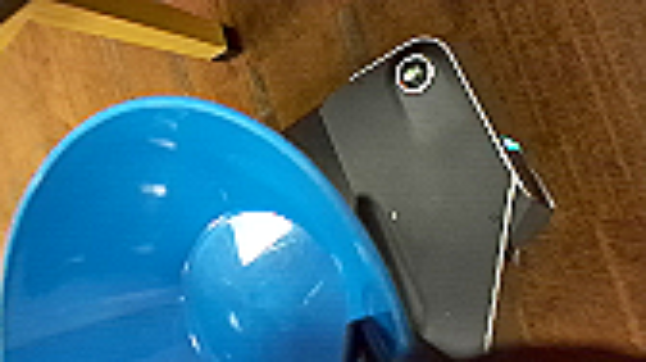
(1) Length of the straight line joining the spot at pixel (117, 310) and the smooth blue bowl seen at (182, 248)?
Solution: 4.1cm
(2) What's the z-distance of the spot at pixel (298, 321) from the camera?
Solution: 16.5cm
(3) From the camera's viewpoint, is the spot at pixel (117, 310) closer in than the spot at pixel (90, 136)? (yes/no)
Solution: no
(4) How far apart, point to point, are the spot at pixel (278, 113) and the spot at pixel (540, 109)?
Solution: 62.9cm
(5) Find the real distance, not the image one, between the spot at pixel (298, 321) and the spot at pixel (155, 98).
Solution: 11.5cm
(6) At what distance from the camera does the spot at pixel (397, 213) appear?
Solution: 52.8cm
